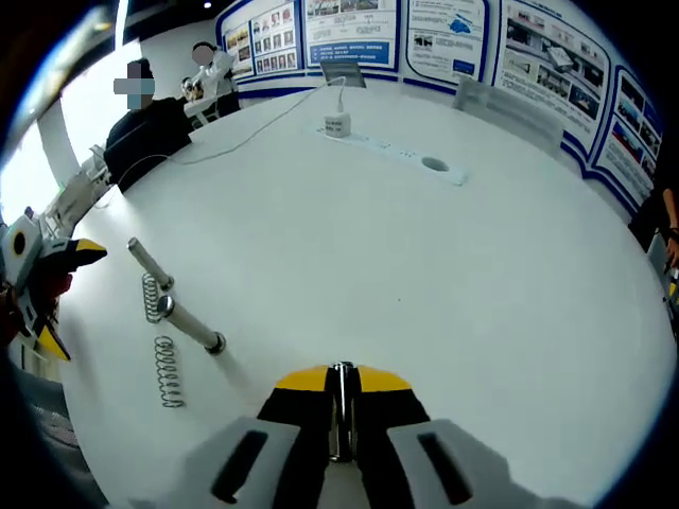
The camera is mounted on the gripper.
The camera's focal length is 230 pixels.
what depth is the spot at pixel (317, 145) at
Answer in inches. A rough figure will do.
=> About 12 in.
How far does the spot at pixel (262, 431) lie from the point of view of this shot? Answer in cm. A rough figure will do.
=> About 5 cm.
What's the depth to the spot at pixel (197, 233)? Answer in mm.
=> About 195 mm.
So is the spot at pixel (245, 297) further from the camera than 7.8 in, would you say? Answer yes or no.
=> No.
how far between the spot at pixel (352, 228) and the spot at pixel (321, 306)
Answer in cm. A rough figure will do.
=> About 8 cm.
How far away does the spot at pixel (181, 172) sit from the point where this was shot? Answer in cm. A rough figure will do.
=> About 30 cm.
